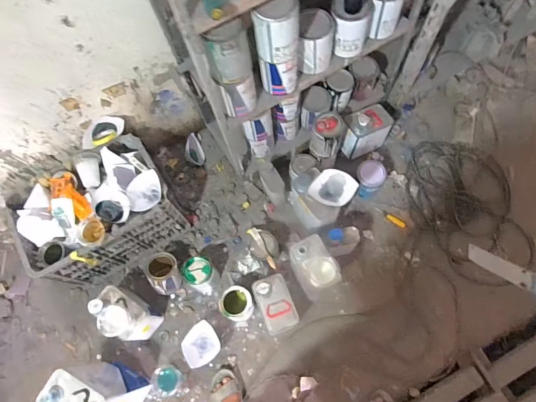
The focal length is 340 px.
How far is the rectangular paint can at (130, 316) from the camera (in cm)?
112.8
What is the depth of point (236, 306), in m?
1.137
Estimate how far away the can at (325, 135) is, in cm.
122.6
